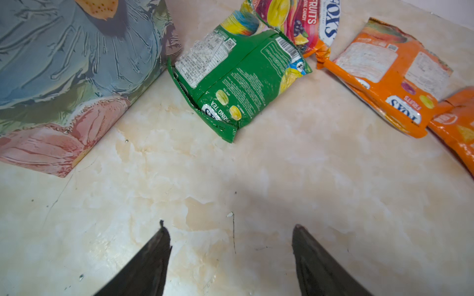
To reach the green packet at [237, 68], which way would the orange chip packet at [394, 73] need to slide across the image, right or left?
left

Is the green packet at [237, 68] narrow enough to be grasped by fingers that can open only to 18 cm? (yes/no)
yes

